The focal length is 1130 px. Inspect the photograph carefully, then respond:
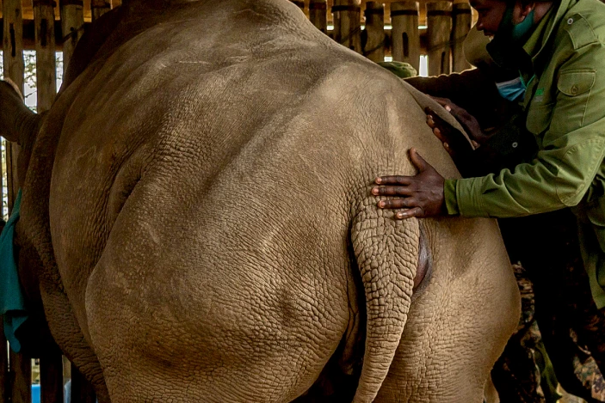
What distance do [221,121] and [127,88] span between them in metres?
0.76

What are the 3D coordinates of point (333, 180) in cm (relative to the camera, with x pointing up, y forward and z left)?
(7, 355, -10)

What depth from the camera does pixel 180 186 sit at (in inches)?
145

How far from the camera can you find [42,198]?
5070 mm

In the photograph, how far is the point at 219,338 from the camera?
3.55 meters

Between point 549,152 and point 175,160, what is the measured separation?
1216 millimetres

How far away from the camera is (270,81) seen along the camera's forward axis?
3.87m

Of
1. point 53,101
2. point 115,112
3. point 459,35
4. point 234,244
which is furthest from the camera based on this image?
point 459,35

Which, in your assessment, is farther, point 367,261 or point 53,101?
point 53,101

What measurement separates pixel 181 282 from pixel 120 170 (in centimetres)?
65

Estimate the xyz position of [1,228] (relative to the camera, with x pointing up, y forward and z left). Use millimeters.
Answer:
(-157, 6464, 1713)

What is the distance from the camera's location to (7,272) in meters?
5.34

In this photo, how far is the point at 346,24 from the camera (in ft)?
21.4

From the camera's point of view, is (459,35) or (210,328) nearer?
(210,328)

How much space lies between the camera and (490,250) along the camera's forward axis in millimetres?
3822

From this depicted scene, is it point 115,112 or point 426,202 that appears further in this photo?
point 115,112

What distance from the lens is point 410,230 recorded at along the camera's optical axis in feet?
11.7

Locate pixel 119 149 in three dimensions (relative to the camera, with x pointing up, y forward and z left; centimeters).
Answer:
(19, 409, 66)

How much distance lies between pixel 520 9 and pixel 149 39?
5.84ft

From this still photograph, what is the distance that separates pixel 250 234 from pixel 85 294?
0.83 m

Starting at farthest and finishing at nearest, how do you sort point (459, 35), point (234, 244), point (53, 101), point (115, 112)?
1. point (459, 35)
2. point (53, 101)
3. point (115, 112)
4. point (234, 244)

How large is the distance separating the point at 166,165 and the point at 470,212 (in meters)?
1.01

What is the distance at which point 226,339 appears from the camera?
11.6 feet
